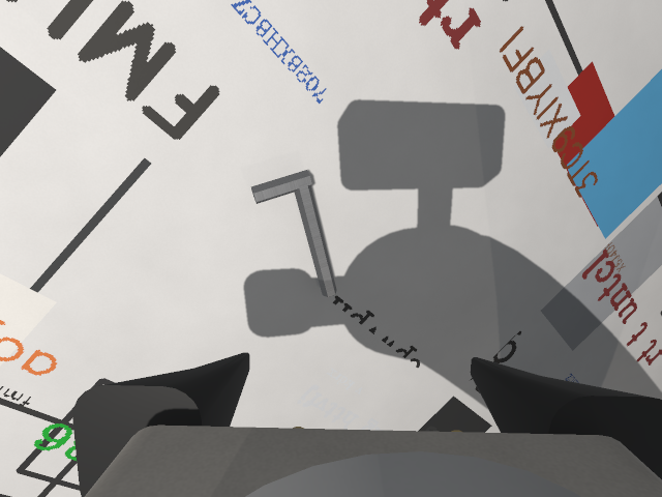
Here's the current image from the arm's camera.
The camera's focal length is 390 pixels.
closer one? the spot at (636, 33) / the spot at (37, 221)
Answer:
The spot at (37, 221), by the look of it.
Of the spot at (126, 25) and the hex key at (308, 221), is the latter farther from the camera? (Y/N)
Answer:
Y
i need the depth for the spot at (305, 295)
Answer:
About 224 millimeters.
